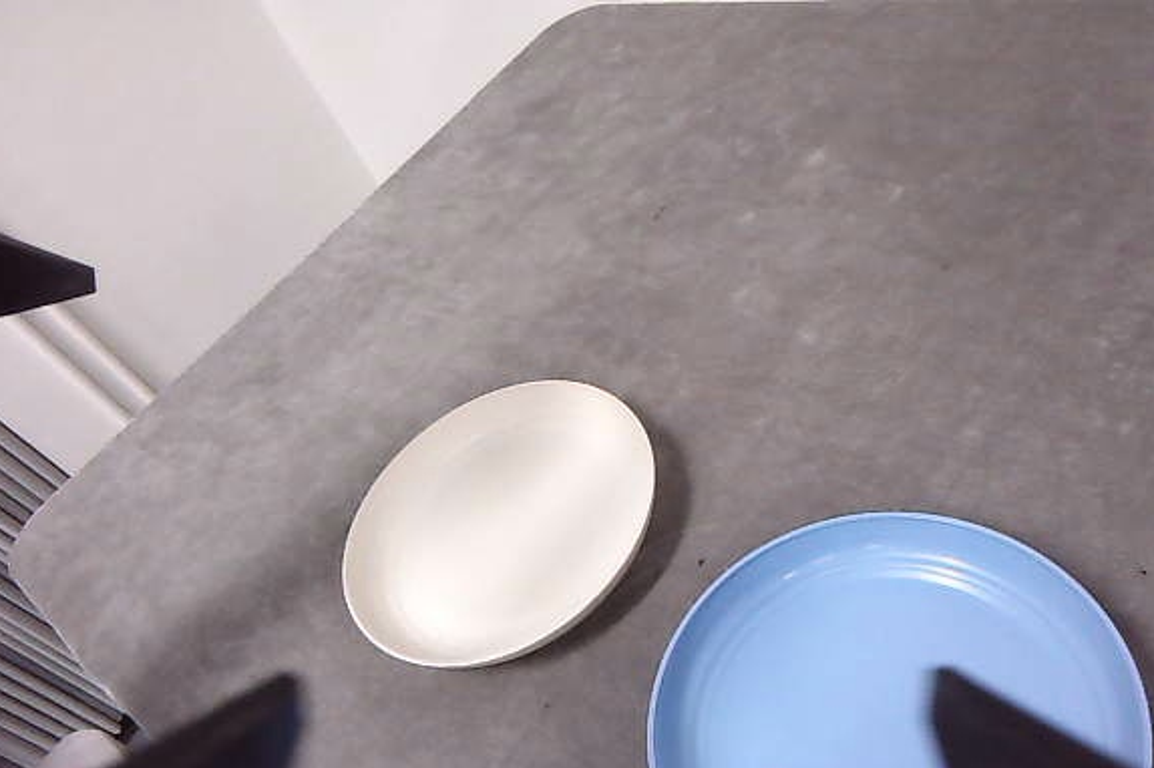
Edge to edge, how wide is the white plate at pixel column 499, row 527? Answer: ~19.6 cm
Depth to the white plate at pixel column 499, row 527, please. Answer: ~54.2 cm
